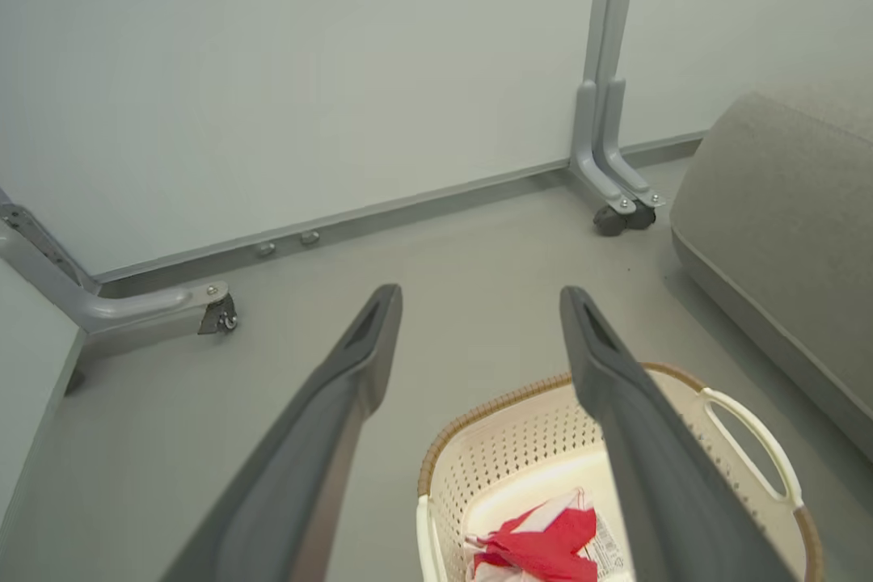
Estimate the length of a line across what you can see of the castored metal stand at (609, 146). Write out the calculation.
Actual size: about 36.5 cm
Edges: (590, 31), (624, 229)
Apparent size = sqrt((624 - 590)^2 + (229 - 31)^2) = 201 px
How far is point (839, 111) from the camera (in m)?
0.399
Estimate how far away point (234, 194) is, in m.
0.662
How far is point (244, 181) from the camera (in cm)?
65.5
